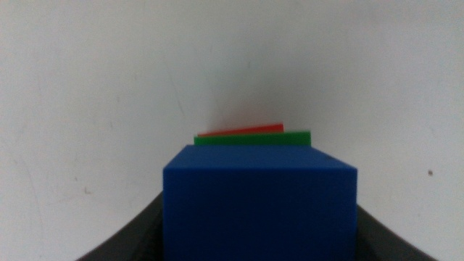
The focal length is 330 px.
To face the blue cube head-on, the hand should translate 0.1 inches to the right and 0.6 inches up.
